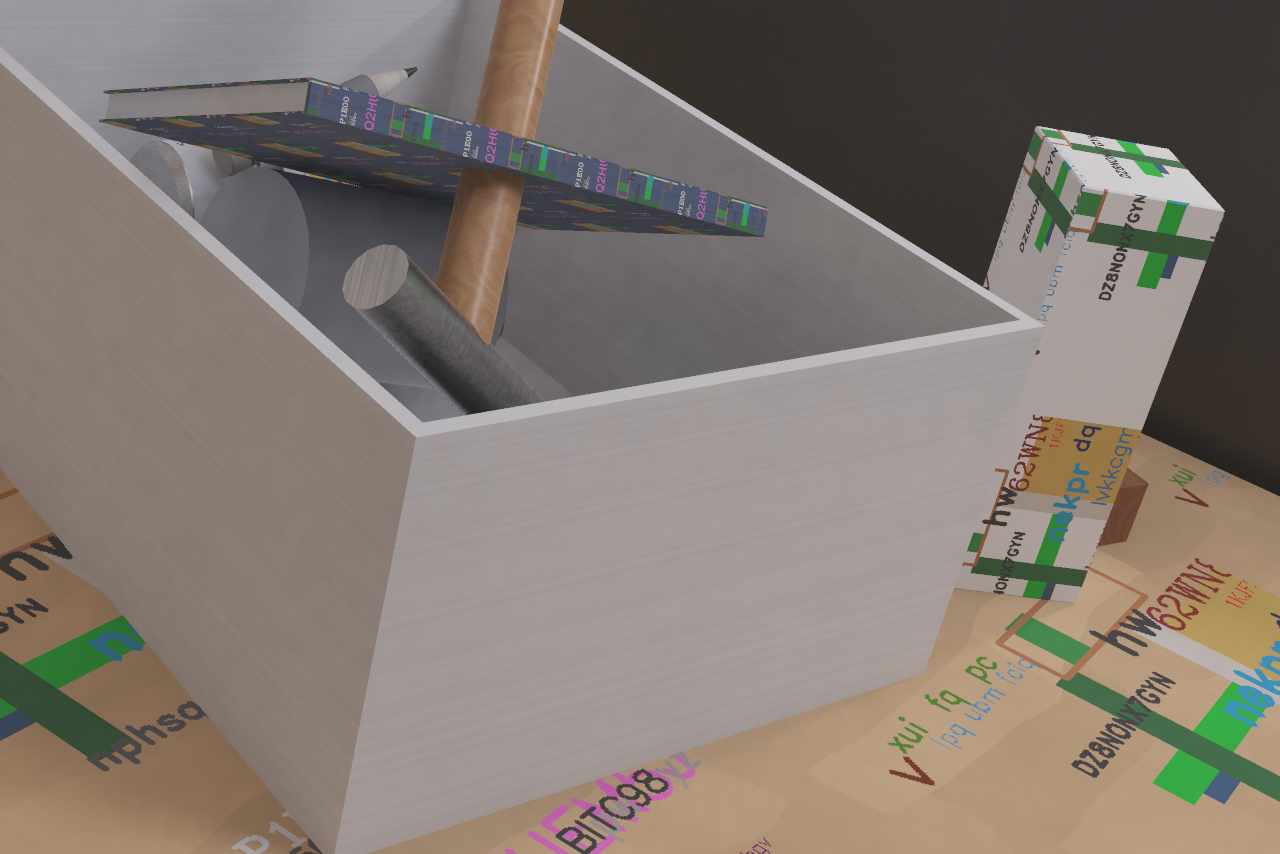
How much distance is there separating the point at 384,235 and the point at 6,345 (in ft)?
0.53

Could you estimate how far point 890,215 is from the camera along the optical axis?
4.049 ft

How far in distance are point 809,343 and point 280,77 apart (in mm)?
304

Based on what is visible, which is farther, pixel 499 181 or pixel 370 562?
pixel 499 181

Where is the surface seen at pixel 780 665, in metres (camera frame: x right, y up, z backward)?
(0.056, -0.095, -0.824)

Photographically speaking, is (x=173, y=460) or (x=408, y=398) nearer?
(x=173, y=460)

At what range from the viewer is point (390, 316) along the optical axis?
0.72 metres

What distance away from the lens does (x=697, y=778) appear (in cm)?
79.7

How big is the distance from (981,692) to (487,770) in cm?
25.6

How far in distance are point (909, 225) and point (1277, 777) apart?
1.472ft

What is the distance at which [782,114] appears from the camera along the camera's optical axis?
1.25m

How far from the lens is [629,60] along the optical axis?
1300 millimetres

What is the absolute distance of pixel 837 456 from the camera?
30.57 inches

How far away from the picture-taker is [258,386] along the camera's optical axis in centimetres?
70.1

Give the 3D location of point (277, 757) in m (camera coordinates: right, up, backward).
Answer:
(-0.127, -0.116, -0.728)

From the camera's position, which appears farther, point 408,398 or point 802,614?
point 408,398

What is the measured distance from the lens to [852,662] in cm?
85.7
